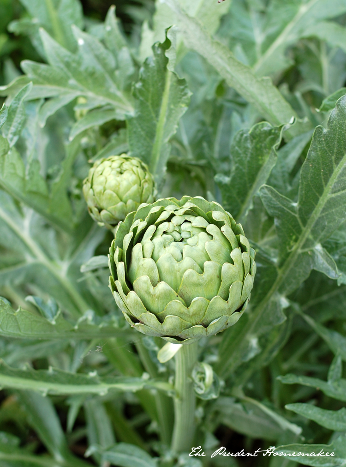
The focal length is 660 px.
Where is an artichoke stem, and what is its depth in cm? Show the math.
Position in the image: (185, 399)
Edge pixels: (182, 452), (187, 345)
Size in pixels = sqrt((187 - 182)^2 + (452 - 345)^2) = 107 px
True size ≈ 8.9 cm
Depth = focal length * true size / size in pixels = 660 * 8.9 / 107 = 54.9 cm
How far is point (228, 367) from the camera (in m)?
0.573
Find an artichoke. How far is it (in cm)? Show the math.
Position in the image: (181, 269)
Edge pixels: (120, 223), (240, 314)
Size in pixels = sqrt((240 - 120)^2 + (314 - 223)^2) = 151 px
True size ≈ 9.9 cm
Depth = focal length * true size / size in pixels = 660 * 9.9 / 151 = 43.3 cm
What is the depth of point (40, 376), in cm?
53.7
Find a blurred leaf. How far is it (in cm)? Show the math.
Position in the image: (157, 112)
Edge pixels: (157, 182), (166, 39)
Size in pixels = sqrt((166 - 157)^2 + (182 - 39)^2) = 143 px
True size ≈ 11.9 cm
Depth = focal length * true size / size in pixels = 660 * 11.9 / 143 = 54.9 cm
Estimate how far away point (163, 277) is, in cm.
42.9
